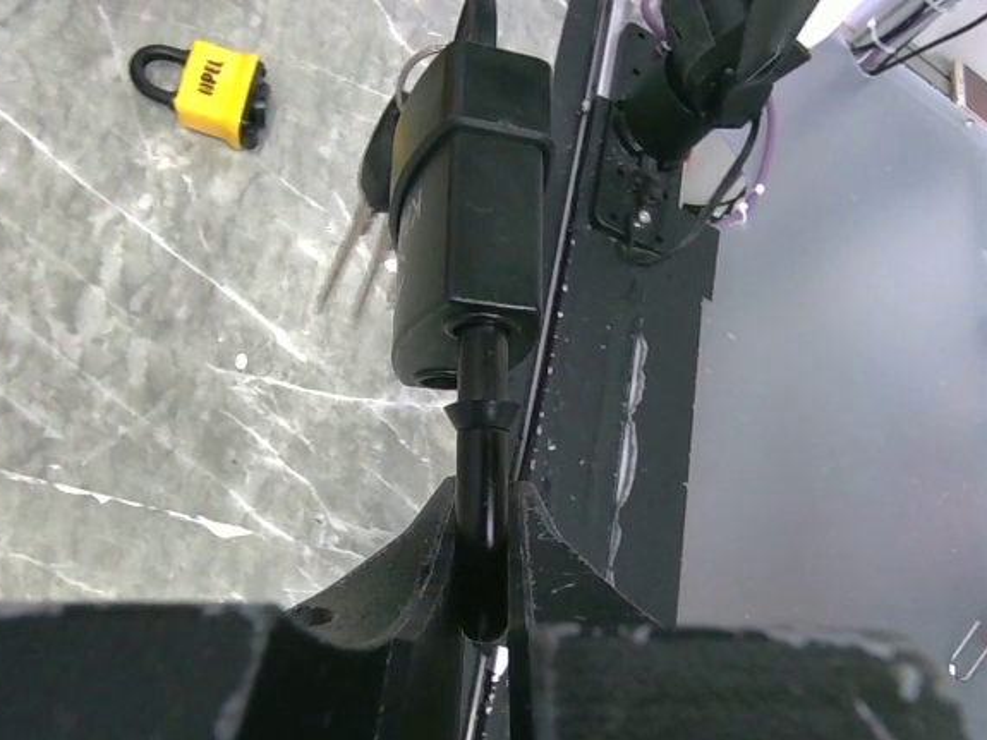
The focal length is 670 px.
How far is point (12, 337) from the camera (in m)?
0.310
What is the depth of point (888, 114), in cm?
69.4
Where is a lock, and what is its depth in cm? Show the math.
Location: (220, 102)
Opposite edges: (189, 128), (210, 43)
Span in the image = √((210 − 189)² + (128 − 43)²) = 88 px
Physical span ≈ 4.7 cm
Depth = focal length × physical span / span in the image = 670 × 4.7 / 88 = 35.8 cm
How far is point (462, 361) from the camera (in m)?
0.111
